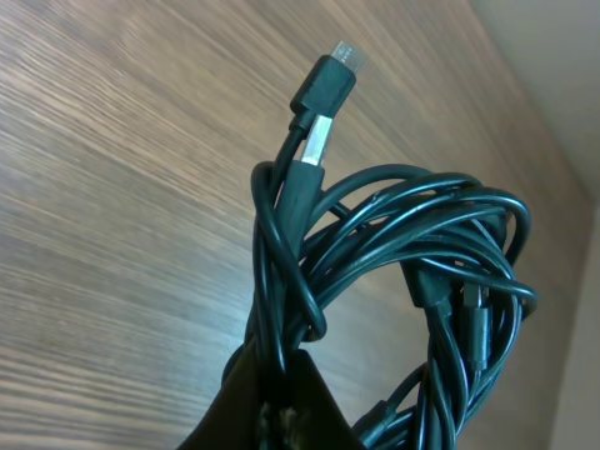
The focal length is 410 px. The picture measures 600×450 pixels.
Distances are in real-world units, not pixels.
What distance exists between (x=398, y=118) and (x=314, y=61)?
12.1cm

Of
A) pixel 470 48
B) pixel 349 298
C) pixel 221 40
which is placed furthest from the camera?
pixel 470 48

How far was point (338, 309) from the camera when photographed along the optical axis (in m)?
0.380

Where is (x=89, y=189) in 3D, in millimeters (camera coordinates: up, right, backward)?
(21, -126, -236)

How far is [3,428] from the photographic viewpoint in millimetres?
212

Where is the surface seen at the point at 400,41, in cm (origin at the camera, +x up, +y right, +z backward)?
(18.9, 10.3, -42.2)

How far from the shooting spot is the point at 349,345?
393 mm

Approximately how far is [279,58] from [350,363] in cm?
28.4

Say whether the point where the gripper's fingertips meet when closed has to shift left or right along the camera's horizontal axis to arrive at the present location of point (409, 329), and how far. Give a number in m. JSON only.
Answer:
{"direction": "right", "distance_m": 0.127}

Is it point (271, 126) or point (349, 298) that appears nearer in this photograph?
point (271, 126)

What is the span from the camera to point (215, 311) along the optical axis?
29.6 cm

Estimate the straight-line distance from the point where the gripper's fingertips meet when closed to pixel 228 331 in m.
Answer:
0.219

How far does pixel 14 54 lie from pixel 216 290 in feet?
0.621

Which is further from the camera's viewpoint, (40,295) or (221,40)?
(221,40)

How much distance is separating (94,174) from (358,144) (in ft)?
0.781

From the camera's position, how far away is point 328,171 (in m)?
0.364

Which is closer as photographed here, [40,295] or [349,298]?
[40,295]

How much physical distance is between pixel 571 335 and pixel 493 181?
0.445m

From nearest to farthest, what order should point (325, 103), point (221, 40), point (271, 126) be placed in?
point (325, 103), point (221, 40), point (271, 126)

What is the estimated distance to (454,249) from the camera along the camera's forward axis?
11.2cm

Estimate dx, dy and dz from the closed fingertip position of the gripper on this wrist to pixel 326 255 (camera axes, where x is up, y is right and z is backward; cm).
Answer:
(2.7, 1.2, -0.4)

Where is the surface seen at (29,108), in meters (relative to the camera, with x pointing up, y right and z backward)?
(0.065, -0.149, -0.214)

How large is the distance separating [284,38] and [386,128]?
14.3 cm

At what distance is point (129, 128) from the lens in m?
0.250

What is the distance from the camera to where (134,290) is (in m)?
0.256

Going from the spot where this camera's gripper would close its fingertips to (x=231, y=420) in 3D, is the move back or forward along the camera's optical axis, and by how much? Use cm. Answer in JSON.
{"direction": "back", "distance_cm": 3.4}

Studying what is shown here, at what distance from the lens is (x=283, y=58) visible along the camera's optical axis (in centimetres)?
32.6
